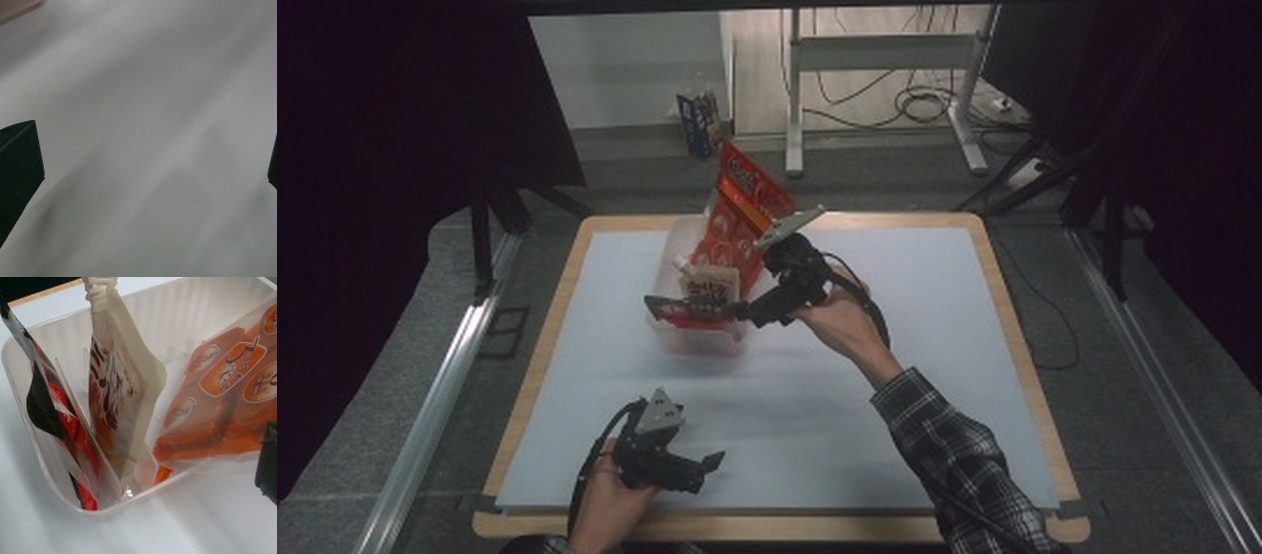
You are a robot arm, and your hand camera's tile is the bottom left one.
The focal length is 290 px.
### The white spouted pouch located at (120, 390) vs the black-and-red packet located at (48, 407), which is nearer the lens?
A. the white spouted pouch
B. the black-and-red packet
B. the black-and-red packet

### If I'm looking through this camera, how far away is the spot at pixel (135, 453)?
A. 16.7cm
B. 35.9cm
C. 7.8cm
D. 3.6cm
A. 16.7cm

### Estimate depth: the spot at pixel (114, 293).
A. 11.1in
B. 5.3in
B. 5.3in

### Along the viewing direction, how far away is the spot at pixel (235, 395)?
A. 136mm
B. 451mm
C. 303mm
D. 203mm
D. 203mm

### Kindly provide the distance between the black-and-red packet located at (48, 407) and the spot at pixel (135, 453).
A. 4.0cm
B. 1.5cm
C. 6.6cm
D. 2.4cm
C. 6.6cm

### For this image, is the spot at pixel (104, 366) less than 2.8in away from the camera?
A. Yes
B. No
B. No

